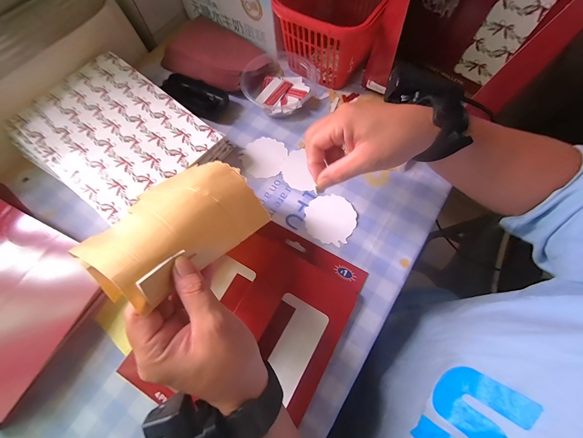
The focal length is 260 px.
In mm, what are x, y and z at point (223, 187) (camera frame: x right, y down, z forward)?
(-69, -32, 260)

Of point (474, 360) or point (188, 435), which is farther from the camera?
point (474, 360)

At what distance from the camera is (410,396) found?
0.254 m

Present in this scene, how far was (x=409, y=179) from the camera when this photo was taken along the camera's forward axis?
1.199 feet

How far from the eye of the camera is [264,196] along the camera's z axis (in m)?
0.367

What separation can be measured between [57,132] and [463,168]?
0.516 meters

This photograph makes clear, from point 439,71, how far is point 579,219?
30.5 centimetres

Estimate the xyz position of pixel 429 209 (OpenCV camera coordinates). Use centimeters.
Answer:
(19.0, -1.3, 35.2)

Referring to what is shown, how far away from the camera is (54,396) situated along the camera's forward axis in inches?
11.10

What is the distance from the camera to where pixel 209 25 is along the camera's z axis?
1.509ft

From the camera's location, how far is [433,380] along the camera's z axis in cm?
24.1

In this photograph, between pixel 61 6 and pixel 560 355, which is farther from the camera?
pixel 61 6

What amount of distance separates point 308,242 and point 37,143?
39.4 cm

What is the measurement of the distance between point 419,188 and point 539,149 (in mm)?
131

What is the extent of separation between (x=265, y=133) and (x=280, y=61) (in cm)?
15.3

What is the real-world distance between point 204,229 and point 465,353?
259mm

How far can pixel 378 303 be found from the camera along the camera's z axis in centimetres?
30.9

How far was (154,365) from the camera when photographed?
16.9cm

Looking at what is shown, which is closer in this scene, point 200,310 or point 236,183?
point 200,310

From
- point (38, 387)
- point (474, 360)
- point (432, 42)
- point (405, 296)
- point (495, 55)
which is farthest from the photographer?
point (405, 296)

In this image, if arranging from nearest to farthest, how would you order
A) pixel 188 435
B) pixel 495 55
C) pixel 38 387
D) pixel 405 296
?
pixel 188 435, pixel 38 387, pixel 495 55, pixel 405 296

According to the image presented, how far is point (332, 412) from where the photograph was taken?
27.3 cm

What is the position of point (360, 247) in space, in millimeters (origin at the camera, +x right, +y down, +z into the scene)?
(91, 38, 335)
